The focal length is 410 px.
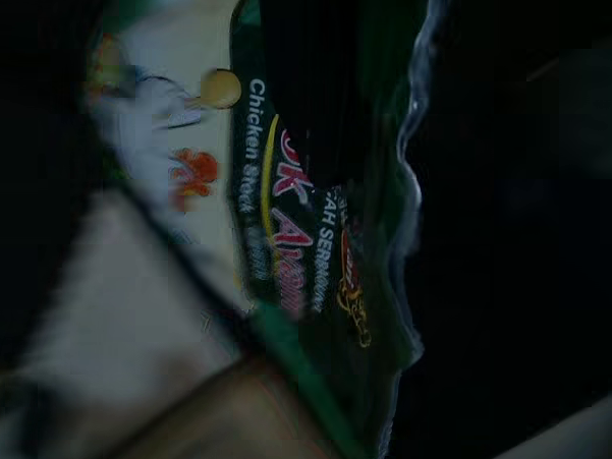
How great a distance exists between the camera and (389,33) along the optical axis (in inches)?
3.16

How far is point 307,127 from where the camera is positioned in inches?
3.25

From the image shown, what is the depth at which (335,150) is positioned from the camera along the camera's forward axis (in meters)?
0.084

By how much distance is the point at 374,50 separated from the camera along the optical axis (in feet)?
0.259

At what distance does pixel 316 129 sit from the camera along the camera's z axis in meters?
0.083

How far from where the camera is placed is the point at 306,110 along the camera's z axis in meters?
0.082

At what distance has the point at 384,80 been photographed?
79mm

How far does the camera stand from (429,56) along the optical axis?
8.2cm

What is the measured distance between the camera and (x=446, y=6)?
0.328ft
